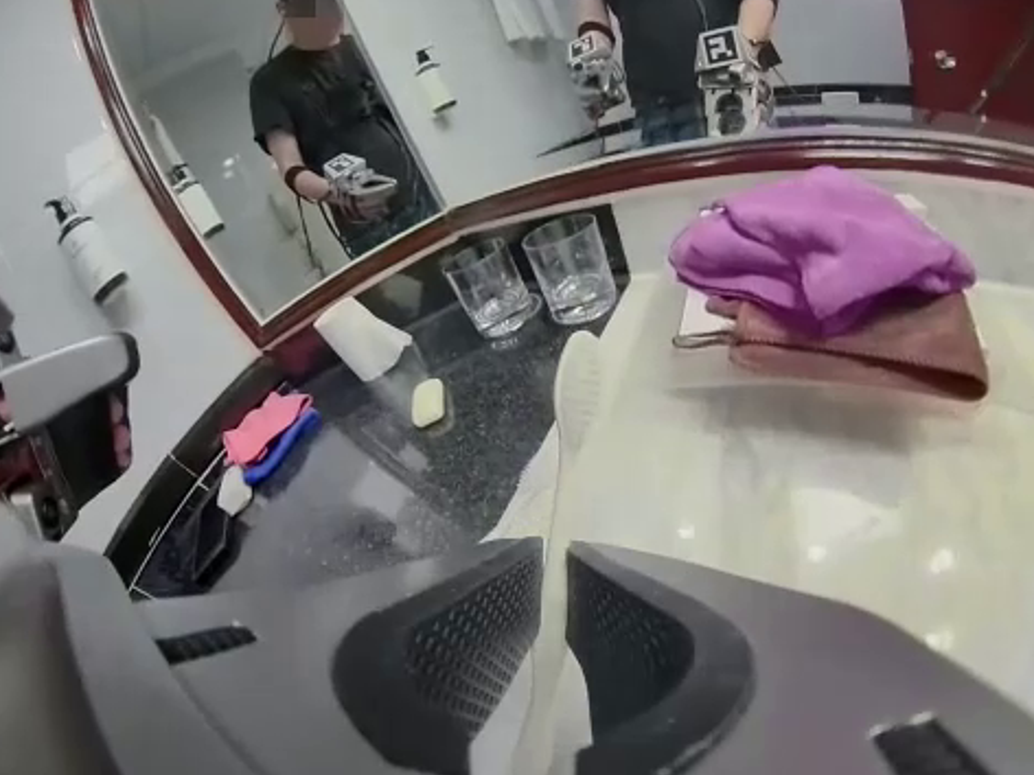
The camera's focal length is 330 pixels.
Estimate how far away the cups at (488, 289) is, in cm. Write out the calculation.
Real size ≈ 7.1 cm
Edges: (463, 306), (517, 272)
Size in the image = √((517 - 463)² + (306 - 272)²) = 64 px
Depth = focal length · real size / size in the image = 330 · 7.1 / 64 = 36.6 cm
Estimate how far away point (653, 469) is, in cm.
19.6
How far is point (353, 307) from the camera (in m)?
0.391
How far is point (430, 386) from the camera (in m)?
0.326
